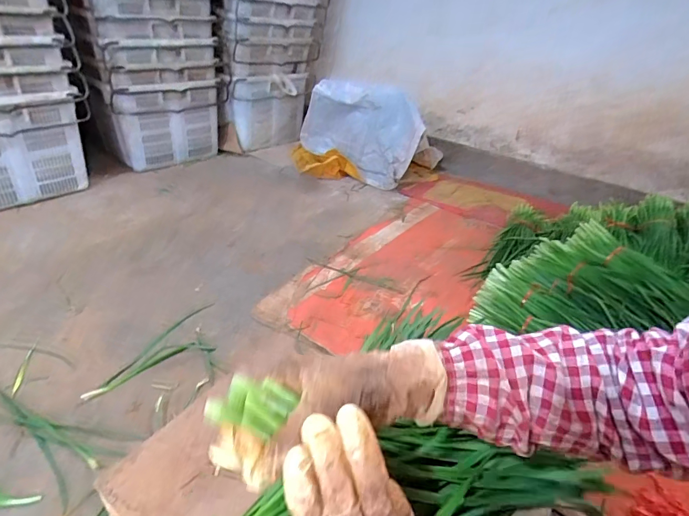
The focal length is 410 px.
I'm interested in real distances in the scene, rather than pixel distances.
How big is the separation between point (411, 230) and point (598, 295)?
58.7 centimetres

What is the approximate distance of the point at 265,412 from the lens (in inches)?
10.24

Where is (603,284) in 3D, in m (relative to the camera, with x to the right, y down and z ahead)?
(0.623, 0.064, 0.974)

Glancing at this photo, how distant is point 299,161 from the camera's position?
188.6 cm

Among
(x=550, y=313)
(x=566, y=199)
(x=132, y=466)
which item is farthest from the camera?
(x=566, y=199)

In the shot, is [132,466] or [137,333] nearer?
[132,466]

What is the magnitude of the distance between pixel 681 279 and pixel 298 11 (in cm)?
163.9

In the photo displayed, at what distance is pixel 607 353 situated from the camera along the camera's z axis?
30.6cm

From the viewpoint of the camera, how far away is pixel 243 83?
173.3 centimetres

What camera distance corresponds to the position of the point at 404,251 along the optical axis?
1265 millimetres

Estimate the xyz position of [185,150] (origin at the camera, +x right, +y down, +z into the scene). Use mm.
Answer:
(-672, -455, 1708)

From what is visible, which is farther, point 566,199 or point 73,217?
point 566,199

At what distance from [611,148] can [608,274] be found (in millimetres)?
749

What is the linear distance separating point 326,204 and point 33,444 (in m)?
1.071

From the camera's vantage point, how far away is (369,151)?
1625 millimetres

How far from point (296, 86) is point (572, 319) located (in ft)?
4.919

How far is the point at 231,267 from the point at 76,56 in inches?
33.32

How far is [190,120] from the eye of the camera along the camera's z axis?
1.642m

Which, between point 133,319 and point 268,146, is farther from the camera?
point 268,146

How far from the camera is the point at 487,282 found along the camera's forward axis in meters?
1.031

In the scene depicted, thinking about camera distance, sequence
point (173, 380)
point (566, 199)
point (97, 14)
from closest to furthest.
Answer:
point (173, 380) → point (97, 14) → point (566, 199)

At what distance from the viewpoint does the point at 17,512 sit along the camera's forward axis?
590mm

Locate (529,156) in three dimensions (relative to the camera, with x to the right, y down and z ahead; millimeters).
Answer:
(755, -415, 1656)
